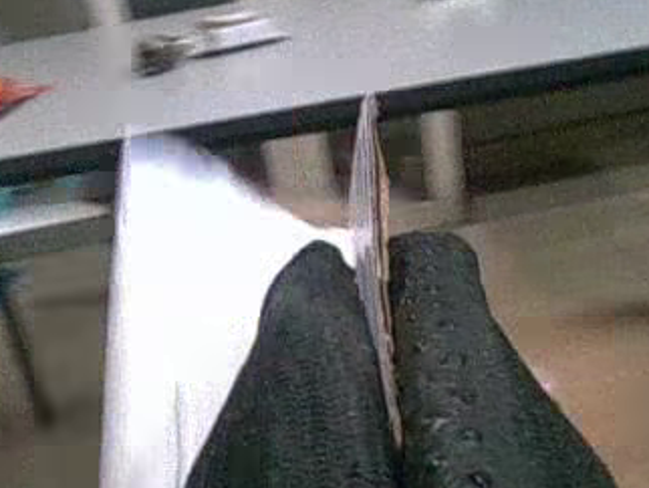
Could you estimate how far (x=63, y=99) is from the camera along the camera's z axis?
877 millimetres

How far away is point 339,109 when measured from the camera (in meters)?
0.705

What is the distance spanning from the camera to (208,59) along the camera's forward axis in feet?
3.089

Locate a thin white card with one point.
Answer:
(176,339)

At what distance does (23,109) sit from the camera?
34.18 inches

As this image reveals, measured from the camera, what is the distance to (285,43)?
0.943 meters

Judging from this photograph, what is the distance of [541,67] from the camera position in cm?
69.9

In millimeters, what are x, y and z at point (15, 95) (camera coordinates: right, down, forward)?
(-350, -168, 906)

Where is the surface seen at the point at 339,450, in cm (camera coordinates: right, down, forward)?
(0.1, 1.5, 6.1)

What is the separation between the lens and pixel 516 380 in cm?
7.4

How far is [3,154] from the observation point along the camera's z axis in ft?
2.448
